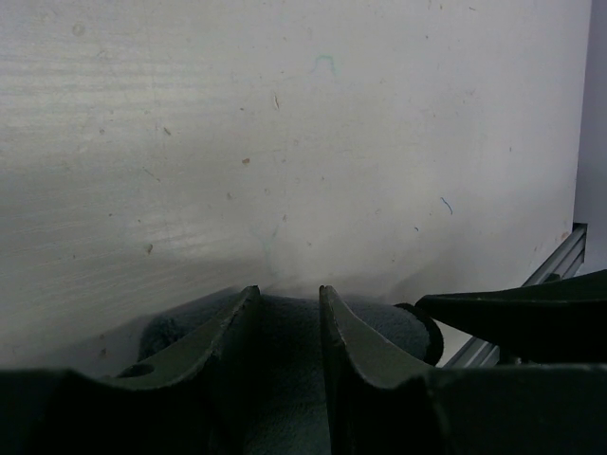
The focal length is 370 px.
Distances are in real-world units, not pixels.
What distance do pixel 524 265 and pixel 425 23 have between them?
32.3 cm

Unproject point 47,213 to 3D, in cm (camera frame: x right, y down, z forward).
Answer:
(-7.4, -0.5, 10.4)

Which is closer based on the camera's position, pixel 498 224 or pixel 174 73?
pixel 174 73

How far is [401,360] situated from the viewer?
3.06 inches

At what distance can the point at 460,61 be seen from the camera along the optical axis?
0.26 meters

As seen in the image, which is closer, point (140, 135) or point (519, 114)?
point (140, 135)

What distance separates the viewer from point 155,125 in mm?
122

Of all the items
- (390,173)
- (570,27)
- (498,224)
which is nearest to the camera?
(390,173)

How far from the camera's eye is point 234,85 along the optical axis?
0.14 metres

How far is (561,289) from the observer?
0.17 m

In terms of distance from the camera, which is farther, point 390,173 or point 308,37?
point 390,173

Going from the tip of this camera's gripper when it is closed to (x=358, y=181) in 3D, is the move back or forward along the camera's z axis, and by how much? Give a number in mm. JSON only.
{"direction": "forward", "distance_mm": 50}

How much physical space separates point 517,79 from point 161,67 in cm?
34.4

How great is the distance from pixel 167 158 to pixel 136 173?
1.2cm

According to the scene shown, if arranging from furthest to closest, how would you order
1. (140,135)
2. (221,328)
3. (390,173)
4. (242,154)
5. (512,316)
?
(390,173), (512,316), (242,154), (140,135), (221,328)

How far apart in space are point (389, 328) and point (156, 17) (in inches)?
6.08

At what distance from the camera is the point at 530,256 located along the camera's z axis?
0.44m

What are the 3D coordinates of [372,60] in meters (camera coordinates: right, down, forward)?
(0.033, -0.091, 0.195)

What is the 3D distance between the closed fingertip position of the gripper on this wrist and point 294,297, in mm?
28

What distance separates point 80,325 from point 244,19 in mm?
122

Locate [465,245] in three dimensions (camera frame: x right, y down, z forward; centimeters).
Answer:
(12.9, 1.2, 30.4)

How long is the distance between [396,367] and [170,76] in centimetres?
11.3

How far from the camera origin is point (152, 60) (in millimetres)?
119

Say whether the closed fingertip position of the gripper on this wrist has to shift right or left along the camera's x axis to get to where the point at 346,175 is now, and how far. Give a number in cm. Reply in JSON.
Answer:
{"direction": "right", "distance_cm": 2.7}

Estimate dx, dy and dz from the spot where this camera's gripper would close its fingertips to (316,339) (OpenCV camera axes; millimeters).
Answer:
(11, 21, 5)

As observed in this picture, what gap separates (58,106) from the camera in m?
0.10

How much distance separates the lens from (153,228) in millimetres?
125
